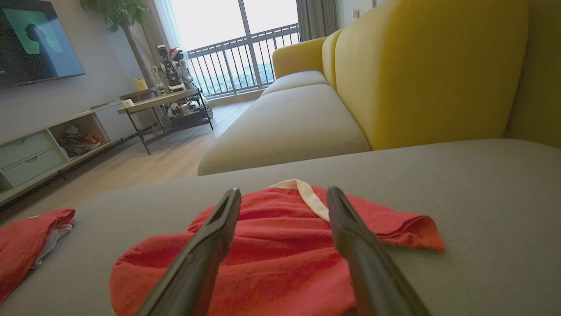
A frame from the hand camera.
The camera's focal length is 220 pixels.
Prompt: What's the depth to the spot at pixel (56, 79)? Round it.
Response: 211 cm or so.

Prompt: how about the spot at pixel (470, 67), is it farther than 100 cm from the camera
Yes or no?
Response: No

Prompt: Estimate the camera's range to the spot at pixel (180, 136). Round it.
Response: Its depth is about 252 cm.

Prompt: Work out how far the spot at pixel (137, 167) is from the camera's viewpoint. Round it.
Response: 186 cm from the camera.

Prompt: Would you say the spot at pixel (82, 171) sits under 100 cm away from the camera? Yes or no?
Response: No

